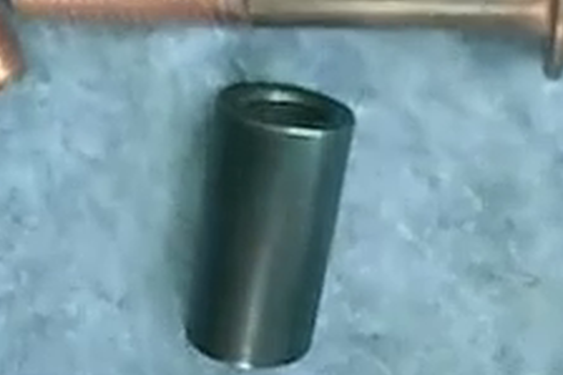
<question>What does the short dark cylindrical metal sleeve at pixel (280, 139) measure lengthwise?</question>
<answer>~1.5 inches</answer>
<question>How far should the jaws open to grab the short dark cylindrical metal sleeve at pixel (280, 139)?</question>
<answer>~0.7 inches</answer>
